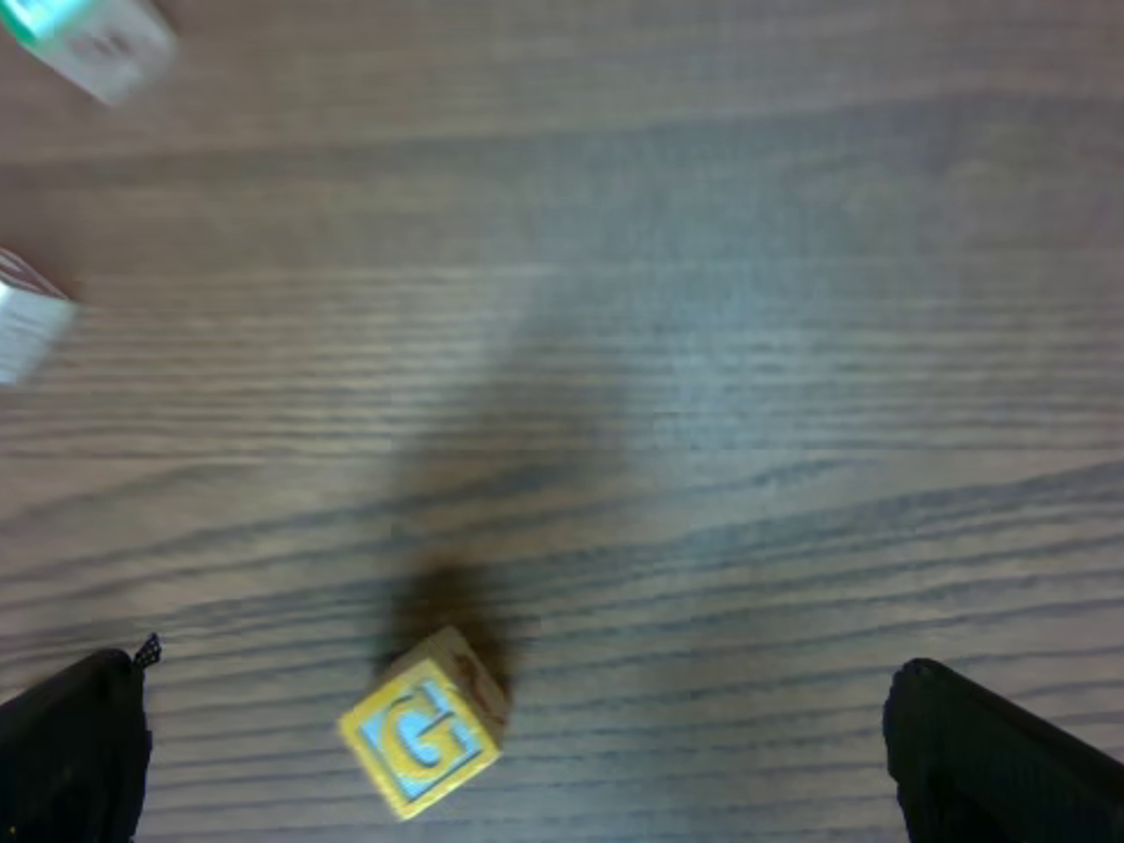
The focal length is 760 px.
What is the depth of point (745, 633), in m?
0.206
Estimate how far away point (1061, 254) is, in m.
0.203
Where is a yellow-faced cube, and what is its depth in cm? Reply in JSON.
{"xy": [425, 729], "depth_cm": 18.2}
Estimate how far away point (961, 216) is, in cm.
20.5
